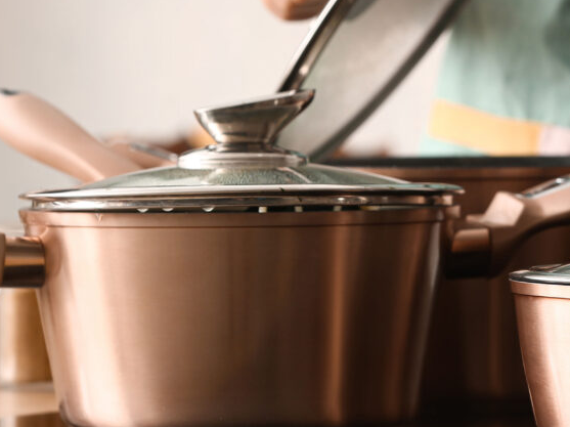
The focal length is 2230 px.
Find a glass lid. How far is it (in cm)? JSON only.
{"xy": [245, 171], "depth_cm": 101.5}
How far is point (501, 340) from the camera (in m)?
1.155
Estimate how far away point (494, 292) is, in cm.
115.0
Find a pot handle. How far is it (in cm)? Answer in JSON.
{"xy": [520, 222], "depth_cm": 109.2}
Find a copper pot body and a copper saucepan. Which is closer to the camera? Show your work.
Copper pot body: at (235, 321), depth ~ 98.9 cm
Copper saucepan: at (489, 303), depth ~ 115.1 cm
Comparison: 98.9 < 115.1
Closer: copper pot body
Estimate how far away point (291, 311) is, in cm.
99.5
